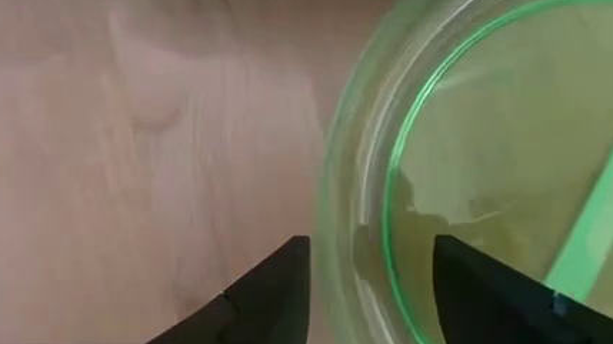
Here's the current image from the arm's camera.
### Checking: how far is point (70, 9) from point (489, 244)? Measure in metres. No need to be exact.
0.12m

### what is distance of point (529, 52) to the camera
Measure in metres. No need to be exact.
0.12m

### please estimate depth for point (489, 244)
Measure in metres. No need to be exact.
0.12m

